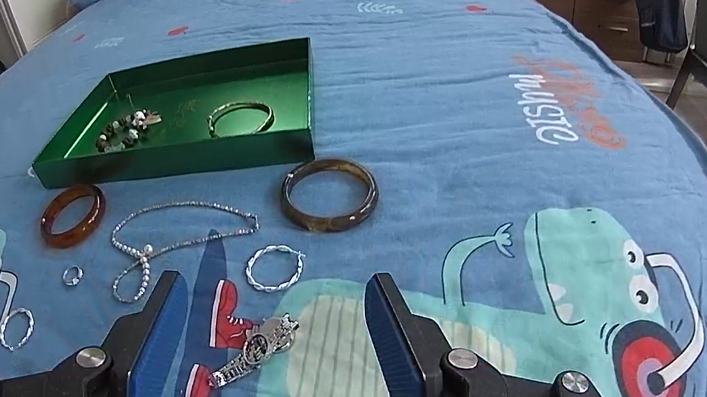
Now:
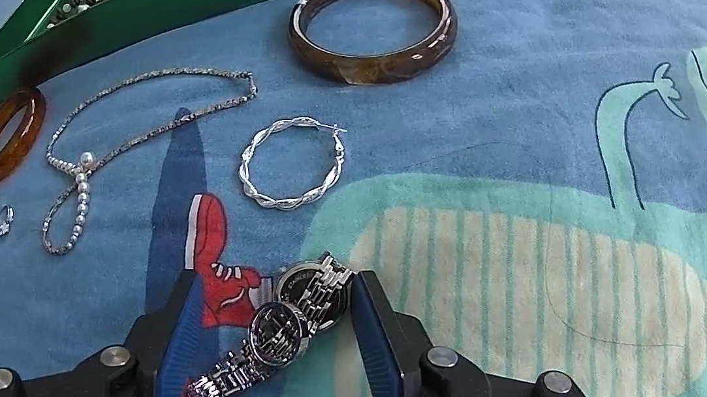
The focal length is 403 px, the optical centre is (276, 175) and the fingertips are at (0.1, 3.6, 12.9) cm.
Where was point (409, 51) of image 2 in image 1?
[346, 215]
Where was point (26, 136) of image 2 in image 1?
[92, 222]
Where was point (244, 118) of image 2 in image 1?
[250, 242]
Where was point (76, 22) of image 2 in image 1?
[134, 152]
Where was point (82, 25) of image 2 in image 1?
[137, 154]
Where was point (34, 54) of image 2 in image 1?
[96, 163]
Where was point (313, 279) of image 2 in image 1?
[278, 325]
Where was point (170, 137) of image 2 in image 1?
[205, 245]
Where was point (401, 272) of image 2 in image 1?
[324, 325]
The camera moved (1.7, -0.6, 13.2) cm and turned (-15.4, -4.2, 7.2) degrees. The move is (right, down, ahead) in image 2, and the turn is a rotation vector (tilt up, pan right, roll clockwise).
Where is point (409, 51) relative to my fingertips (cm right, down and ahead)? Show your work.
In image 1: (346, 215)
Lens distortion: too large to triangulate
Depth ≈ 14.5 cm
Right of the camera ≈ 5.2 cm
Down from the camera ≈ -4.8 cm
Offset = (right, down, depth) - fingertips = (5.2, -4.8, 14.5) - (0.1, 3.6, 12.9) = (5.1, -8.4, 1.6) cm
If I closed now, would that point be between the fingertips? no
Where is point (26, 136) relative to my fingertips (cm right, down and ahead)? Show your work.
In image 1: (92, 222)
Lens distortion: too large to triangulate
Depth ≈ 21.6 cm
Right of the camera ≈ -15.6 cm
Down from the camera ≈ -2.4 cm
Offset = (right, down, depth) - fingertips = (-15.6, -2.4, 21.6) - (0.1, 3.6, 12.9) = (-15.7, -6.0, 8.7) cm
If I closed now, would that point be between the fingertips? no
